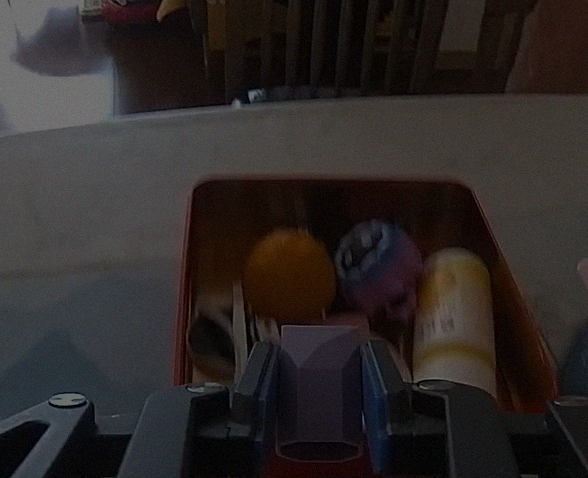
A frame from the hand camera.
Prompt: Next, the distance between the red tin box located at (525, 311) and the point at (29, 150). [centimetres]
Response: Roughly 41.2 centimeters.

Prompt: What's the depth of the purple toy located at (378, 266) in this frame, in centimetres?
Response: Roughly 35.2 centimeters.

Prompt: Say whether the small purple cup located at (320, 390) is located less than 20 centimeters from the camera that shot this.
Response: Yes.

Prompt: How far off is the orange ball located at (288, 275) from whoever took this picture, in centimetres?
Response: Roughly 34.3 centimeters.

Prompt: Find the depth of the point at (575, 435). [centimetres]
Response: Roughly 8.3 centimeters.

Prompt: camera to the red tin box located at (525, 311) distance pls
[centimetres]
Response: Roughly 31.8 centimeters.

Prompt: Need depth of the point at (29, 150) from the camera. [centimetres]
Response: Roughly 50.0 centimeters.

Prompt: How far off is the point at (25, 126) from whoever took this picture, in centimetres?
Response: Roughly 189.7 centimeters.

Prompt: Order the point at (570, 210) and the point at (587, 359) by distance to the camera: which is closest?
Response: The point at (587, 359).

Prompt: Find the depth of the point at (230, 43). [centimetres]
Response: Roughly 117.4 centimeters.

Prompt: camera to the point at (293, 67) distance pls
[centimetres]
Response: Roughly 124.1 centimeters.

